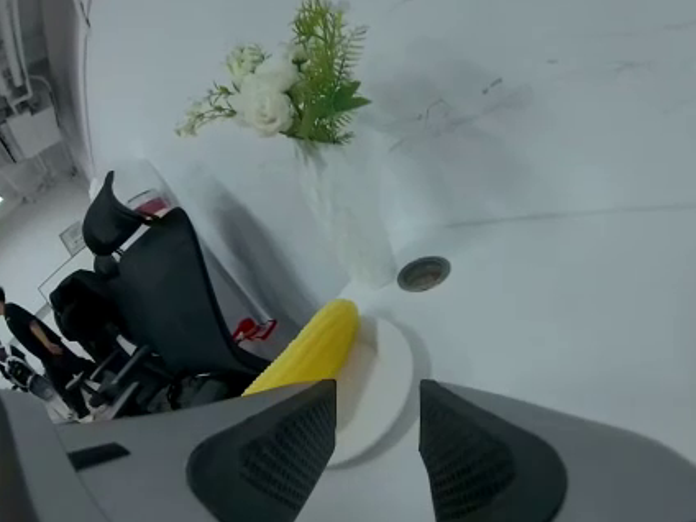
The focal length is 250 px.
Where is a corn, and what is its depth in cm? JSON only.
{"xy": [302, 352], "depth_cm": 21.1}
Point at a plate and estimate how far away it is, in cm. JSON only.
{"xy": [383, 358], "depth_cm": 23.2}
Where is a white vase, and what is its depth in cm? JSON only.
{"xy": [352, 228], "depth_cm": 27.7}
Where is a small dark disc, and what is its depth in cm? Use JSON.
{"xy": [421, 274], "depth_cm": 31.2}
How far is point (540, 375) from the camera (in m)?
0.154
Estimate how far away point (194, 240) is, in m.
0.584
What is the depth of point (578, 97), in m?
0.205
